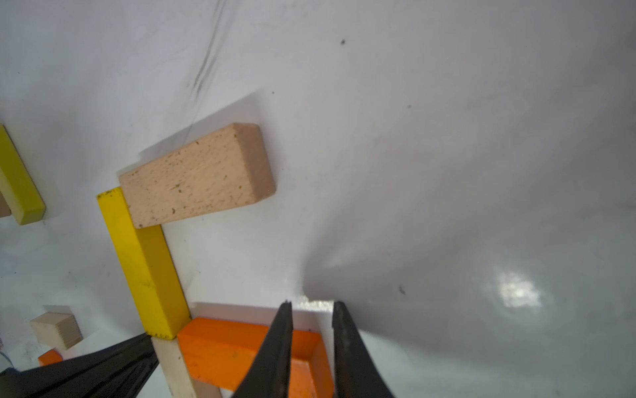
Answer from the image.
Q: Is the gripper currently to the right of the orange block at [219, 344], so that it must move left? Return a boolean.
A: True
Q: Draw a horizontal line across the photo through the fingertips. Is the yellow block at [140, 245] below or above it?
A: Above.
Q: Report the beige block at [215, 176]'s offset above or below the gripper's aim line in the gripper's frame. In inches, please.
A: Up by 2.1 inches.
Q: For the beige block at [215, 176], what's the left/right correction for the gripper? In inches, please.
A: Left by 1.5 inches.
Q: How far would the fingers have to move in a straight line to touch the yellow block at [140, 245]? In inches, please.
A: 4.0 inches.
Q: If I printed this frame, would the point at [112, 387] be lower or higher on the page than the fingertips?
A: Lower.
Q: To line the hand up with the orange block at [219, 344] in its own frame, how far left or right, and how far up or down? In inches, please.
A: Left by 1.9 inches; down by 1.1 inches.
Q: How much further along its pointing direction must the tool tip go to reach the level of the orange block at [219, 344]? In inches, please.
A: 0.2 inches.
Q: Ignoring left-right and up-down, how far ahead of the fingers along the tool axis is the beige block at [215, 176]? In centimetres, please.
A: 1.9 centimetres.
